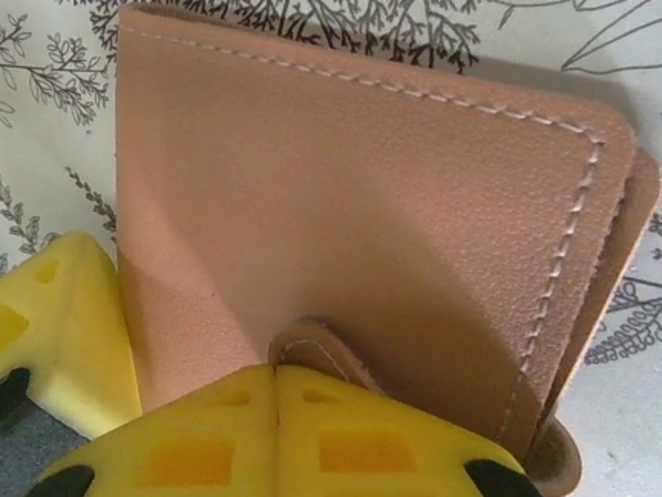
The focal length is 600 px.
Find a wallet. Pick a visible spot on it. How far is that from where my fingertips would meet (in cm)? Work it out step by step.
Where the fingertips would meet: at (278, 394), depth ≈ 9.3 cm
Wallet: at (448, 217), depth ≈ 7.7 cm
Forward = object depth - fingertip depth = 7.7 - 9.3 = -1.6 cm
Right of the fingertips ≈ 2.2 cm
Down from the fingertips ≈ -2.9 cm
Total distance = √(forward² + right² + down²) = √((-1.6)² + 2.2² + (-2.9)²) = 4.0 cm
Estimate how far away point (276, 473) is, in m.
0.06
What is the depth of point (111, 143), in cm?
12.0
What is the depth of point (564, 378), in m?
0.07
